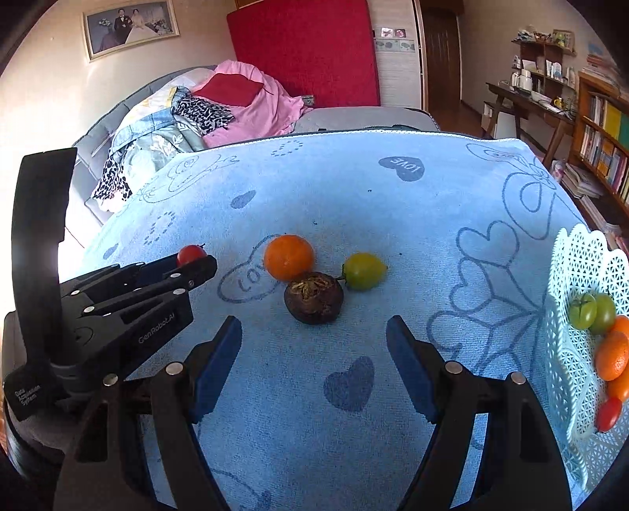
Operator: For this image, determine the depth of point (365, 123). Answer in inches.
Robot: I'd estimate 56.5 in.
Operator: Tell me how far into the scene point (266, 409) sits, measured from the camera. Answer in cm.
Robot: Looks like 13.0 cm.
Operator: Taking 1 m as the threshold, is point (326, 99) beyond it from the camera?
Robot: yes
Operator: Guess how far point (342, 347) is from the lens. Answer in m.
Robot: It's 0.153 m away.
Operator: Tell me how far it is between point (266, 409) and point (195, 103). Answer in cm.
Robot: Around 151.0 cm, point to point.
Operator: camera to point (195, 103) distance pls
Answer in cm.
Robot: 107.3 cm, roughly.
